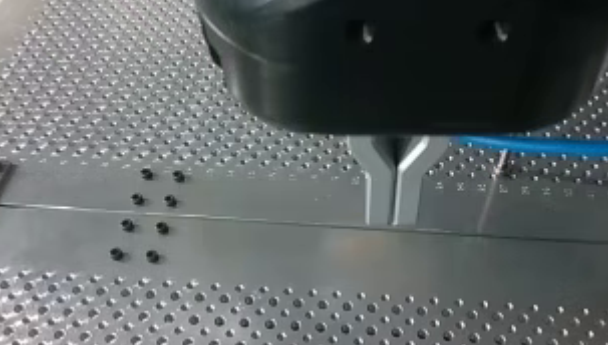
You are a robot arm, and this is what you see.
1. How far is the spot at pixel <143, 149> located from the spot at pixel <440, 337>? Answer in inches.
~13.3in
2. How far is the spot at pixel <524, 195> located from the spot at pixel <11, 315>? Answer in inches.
~17.7in
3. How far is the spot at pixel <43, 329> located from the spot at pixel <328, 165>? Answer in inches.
~11.0in
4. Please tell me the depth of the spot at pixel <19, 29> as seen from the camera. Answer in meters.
~0.746m
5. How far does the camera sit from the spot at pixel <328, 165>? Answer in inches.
~23.3in
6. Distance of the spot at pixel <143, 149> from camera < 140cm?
yes
